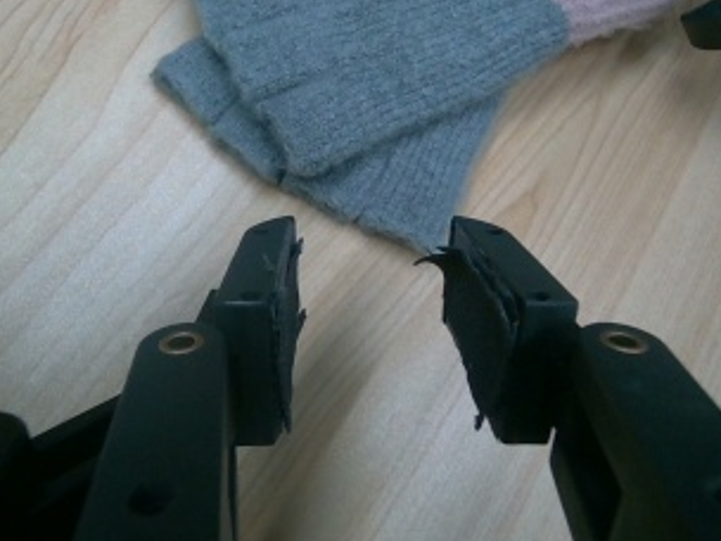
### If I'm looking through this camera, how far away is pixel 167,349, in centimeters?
7.2 centimeters

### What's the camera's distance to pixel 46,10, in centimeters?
14.9 centimeters

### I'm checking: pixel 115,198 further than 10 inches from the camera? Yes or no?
no

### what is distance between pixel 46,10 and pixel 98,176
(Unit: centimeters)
6.0 centimeters

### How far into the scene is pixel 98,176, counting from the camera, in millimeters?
135 millimeters

